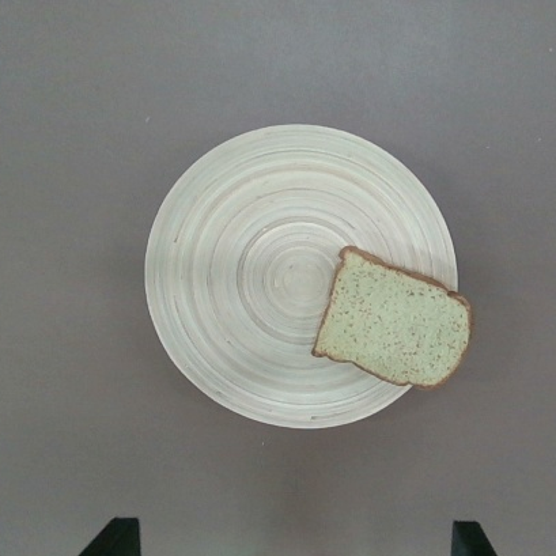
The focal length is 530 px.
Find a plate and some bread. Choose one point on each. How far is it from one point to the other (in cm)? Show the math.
Plate: at (249, 283), depth ~ 53.1 cm
Bread: at (393, 337), depth ~ 51.1 cm
Gap across the image ~ 15.3 cm
Depth gap = 53.1 - 51.1 = 2.0 cm
Distance = sqrt(gap across the image**2 + depth gap**2) = sqrt(15.3**2 + 2.0**2) = 15.4 cm
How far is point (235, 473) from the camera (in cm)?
62.5
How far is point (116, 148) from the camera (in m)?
0.498
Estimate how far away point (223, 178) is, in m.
0.479
